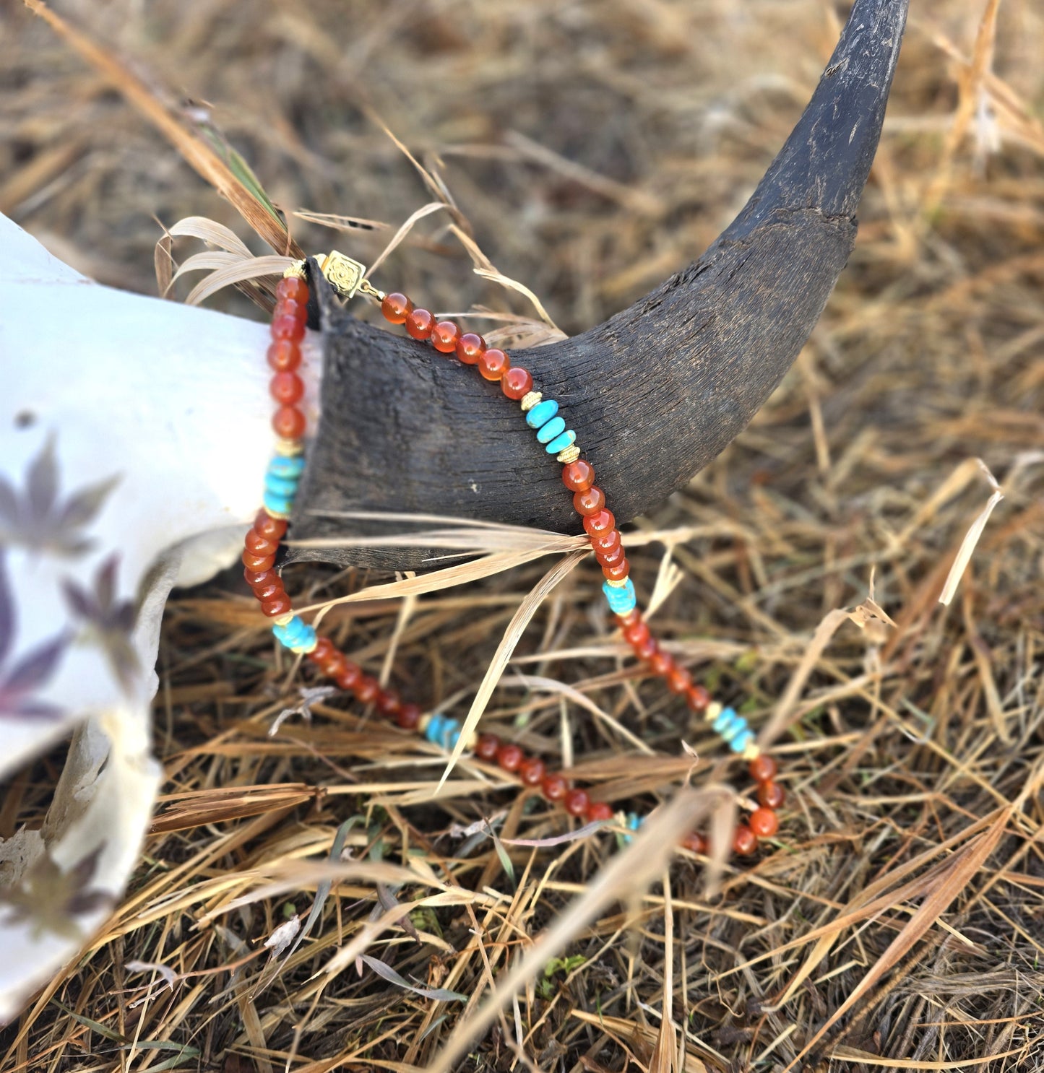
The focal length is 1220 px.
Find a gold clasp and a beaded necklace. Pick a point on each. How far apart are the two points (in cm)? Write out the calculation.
Gold clasp: pixel (341, 275), depth ≈ 30.6 cm
Beaded necklace: pixel (582, 501), depth ≈ 31.2 cm
Difference across the image ≈ 8.3 cm
Depth difference = 31.2 - 30.6 = 0.6 cm
Straight-line distance = sqrt(difference across the image^2 + depth difference^2) = sqrt(8.3^2 + 0.6^2) = 8.3 cm
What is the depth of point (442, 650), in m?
0.395
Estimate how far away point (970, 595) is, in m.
0.389
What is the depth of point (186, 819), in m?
0.329
